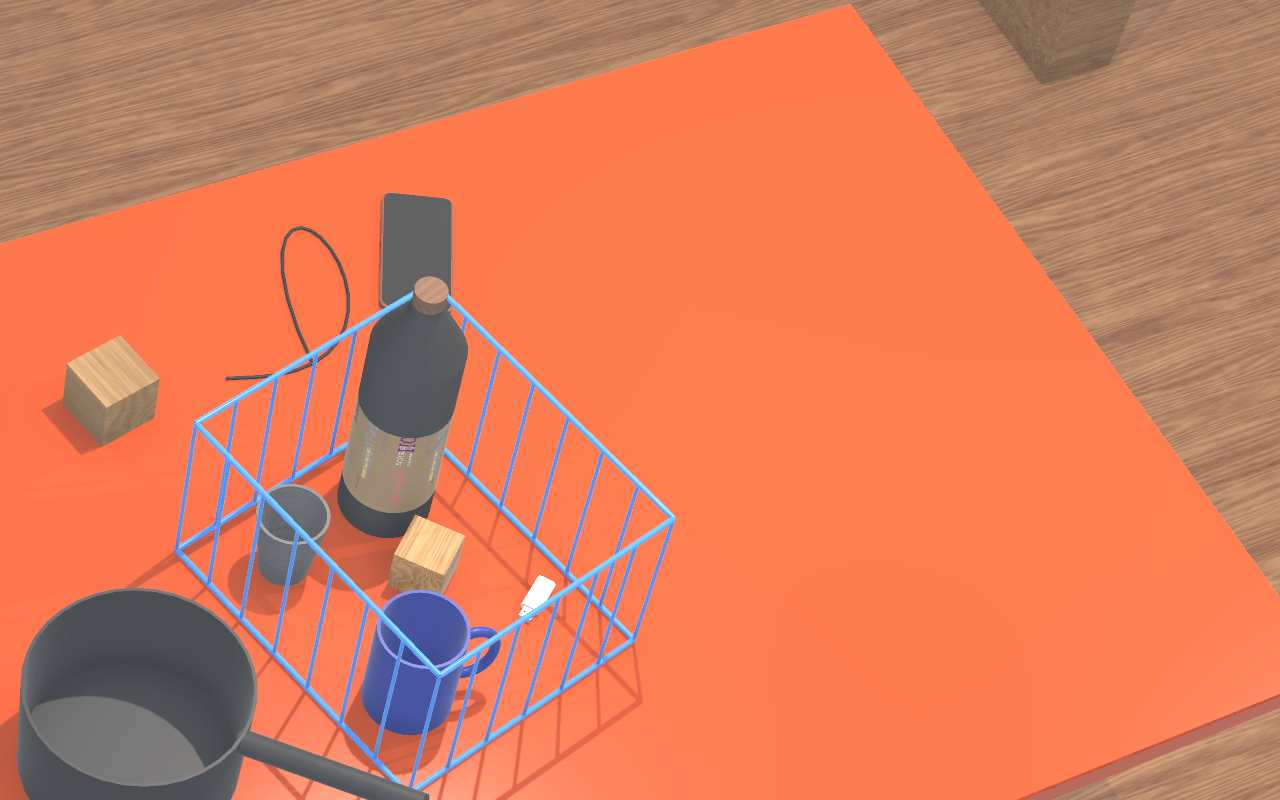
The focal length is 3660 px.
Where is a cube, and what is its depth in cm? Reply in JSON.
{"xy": [110, 390], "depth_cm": 335.3}
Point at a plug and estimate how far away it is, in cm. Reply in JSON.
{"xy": [536, 595], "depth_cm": 336.6}
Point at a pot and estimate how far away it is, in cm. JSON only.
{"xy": [152, 707], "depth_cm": 322.2}
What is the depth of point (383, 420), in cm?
325.4
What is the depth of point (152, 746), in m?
3.198
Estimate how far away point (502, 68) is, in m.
4.900
